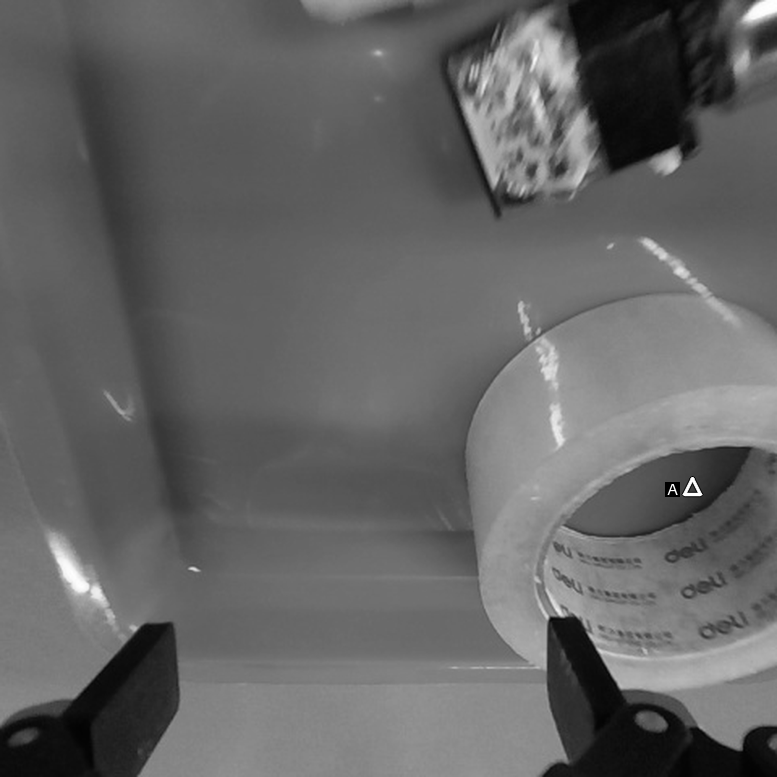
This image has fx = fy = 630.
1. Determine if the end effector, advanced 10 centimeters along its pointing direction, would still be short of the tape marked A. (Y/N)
N
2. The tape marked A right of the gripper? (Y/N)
Y
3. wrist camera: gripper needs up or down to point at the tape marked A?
up
